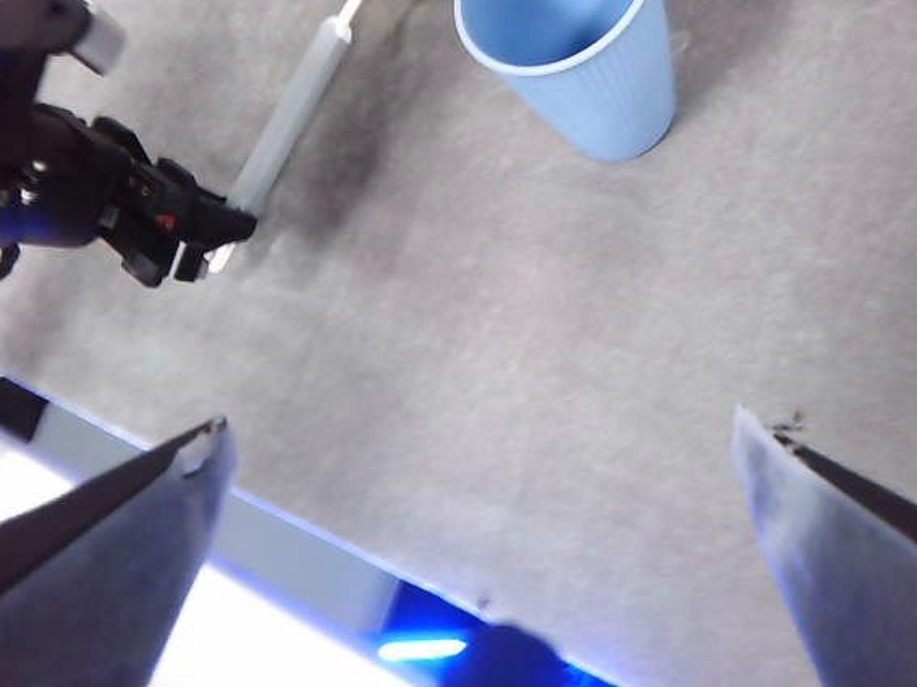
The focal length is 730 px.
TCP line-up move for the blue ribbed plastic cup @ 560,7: Right: 3 cm, up: 8 cm.
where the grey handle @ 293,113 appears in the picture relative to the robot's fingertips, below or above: Above.
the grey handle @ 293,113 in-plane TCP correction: Left: 13 cm, up: 1 cm.
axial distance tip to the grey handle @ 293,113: 36 cm.
